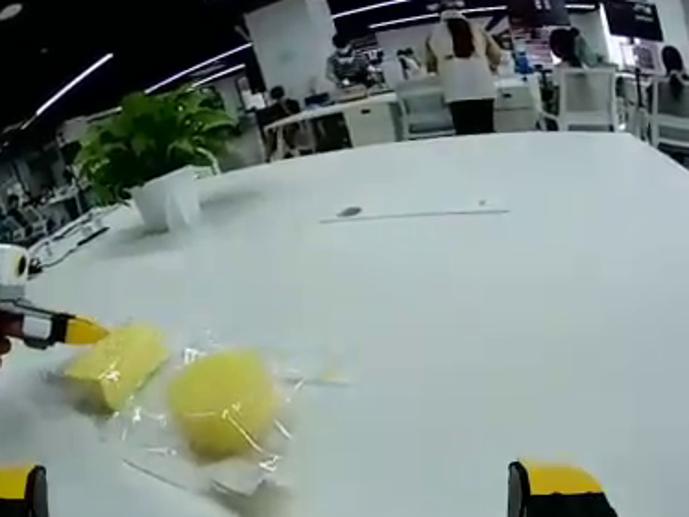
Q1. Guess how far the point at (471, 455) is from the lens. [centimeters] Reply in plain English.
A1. Approximately 20.9 cm.

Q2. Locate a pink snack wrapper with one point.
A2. There isn't a pink snack wrapper in this view.

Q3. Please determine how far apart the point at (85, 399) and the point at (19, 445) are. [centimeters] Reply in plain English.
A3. About 9.8 cm apart.

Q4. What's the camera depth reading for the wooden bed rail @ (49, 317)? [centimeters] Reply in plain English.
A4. I don't see the wooden bed rail anywhere in the frame.

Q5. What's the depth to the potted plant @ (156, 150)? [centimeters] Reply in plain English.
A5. Depth: 73.1 cm.

